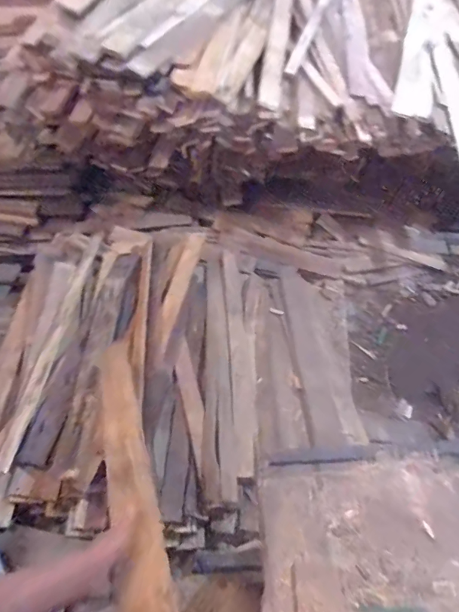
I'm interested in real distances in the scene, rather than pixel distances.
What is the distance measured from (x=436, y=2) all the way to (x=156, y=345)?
7.350 feet

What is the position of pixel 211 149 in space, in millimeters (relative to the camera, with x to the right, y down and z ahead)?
(-86, -740, 1816)

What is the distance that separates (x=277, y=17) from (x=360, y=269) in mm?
1335

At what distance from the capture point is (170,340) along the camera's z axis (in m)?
1.480

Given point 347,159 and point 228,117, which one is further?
point 347,159

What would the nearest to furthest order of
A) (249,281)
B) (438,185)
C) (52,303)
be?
1. (52,303)
2. (249,281)
3. (438,185)

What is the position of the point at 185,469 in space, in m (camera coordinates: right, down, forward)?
(-0.140, 0.521, 1.228)

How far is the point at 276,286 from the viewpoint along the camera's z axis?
1944mm

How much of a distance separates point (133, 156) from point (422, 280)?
5.326 ft

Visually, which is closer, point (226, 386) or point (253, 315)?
point (226, 386)

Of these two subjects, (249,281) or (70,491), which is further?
(249,281)

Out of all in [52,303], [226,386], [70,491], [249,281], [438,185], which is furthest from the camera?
[438,185]

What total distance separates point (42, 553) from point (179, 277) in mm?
1031

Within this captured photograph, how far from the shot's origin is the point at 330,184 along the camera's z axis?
2029 millimetres

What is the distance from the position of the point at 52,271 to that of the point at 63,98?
2.400 ft

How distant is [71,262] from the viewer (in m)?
1.824

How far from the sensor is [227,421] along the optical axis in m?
1.321

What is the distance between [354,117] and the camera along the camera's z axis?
5.337 ft

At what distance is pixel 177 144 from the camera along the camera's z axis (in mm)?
1698

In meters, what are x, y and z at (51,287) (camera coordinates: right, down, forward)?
(-0.761, -0.078, 1.649)

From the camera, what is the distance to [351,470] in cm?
84.0

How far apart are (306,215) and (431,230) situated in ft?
2.526

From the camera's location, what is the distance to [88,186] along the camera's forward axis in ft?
6.218
